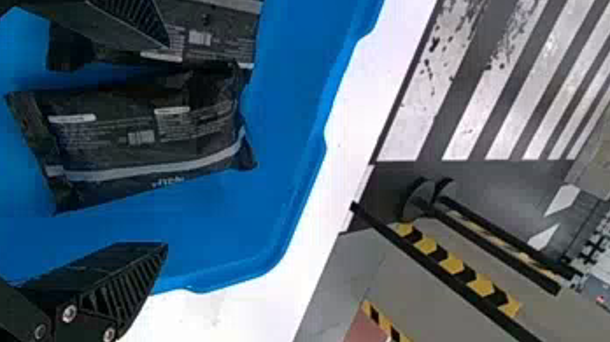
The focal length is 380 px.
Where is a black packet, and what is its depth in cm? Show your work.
Location: (127, 137)
Edge pixels: (126, 82), (143, 189)
Apparent size = √((143 − 126)² + (189 − 82)²) = 108 px
Real size ≈ 6.8 cm
Depth = focal length × real size / apparent size = 380 × 6.8 / 108 = 23.9 cm
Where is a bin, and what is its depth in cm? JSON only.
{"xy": [225, 214], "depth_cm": 32.0}
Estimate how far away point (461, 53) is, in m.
2.020
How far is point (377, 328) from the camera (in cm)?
305.5
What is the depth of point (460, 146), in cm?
256.0
